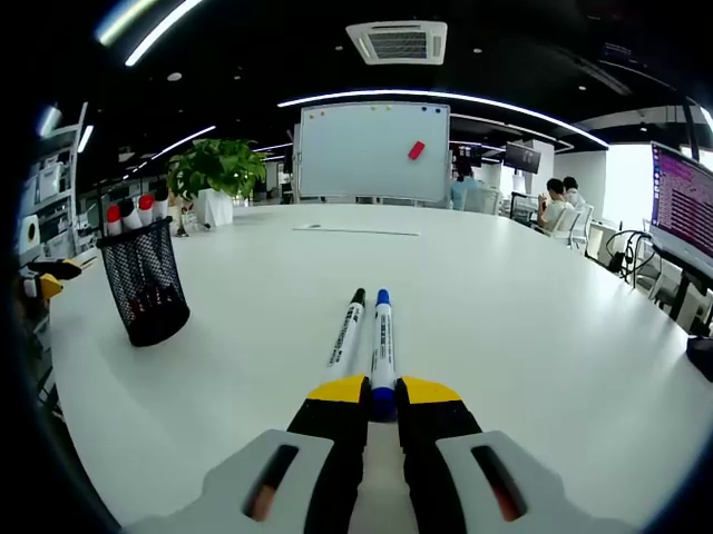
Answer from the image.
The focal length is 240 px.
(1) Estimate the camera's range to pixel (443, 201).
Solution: Around 126.8cm
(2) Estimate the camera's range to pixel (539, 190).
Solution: Around 484.5cm
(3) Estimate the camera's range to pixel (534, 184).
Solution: Around 484.2cm
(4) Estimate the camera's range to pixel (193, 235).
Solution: Around 52.6cm
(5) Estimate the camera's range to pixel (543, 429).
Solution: Around 8.4cm
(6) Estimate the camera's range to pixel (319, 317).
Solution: Around 19.9cm
